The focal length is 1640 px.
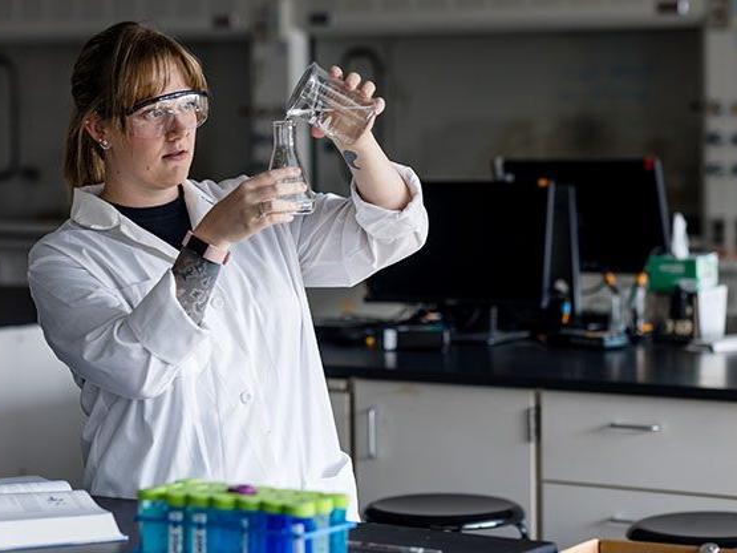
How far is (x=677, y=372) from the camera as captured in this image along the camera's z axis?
11.8 ft

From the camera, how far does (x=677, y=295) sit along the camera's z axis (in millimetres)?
4077

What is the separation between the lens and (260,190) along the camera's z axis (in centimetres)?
216

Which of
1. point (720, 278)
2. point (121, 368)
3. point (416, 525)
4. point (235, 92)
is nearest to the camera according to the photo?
point (121, 368)

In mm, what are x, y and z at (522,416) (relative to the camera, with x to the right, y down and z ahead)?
(339, 308, 3603)

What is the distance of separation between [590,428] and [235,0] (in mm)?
3936

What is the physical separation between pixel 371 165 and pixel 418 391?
54.2 inches

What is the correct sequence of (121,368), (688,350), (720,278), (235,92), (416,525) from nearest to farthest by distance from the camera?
1. (121,368)
2. (416,525)
3. (688,350)
4. (720,278)
5. (235,92)

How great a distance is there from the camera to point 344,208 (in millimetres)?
2568

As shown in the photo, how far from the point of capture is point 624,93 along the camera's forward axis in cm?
667

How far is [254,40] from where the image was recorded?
6.99 meters

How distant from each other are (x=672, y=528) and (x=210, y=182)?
1.13m

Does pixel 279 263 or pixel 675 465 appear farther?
pixel 675 465

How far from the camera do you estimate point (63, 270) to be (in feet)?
7.86

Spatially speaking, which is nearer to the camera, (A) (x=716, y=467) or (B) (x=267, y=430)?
(B) (x=267, y=430)

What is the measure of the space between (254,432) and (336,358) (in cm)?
153

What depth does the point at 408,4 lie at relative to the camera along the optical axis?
6591 mm

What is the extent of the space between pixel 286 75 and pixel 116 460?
4.66 metres

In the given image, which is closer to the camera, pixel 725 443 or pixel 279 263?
pixel 279 263

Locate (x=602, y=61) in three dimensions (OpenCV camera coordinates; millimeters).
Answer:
(957, -878, 6712)

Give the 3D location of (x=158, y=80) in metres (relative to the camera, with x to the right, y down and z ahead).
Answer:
(-0.31, -0.29, 2.41)

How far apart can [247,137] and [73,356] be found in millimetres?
5244

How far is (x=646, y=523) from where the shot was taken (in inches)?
123
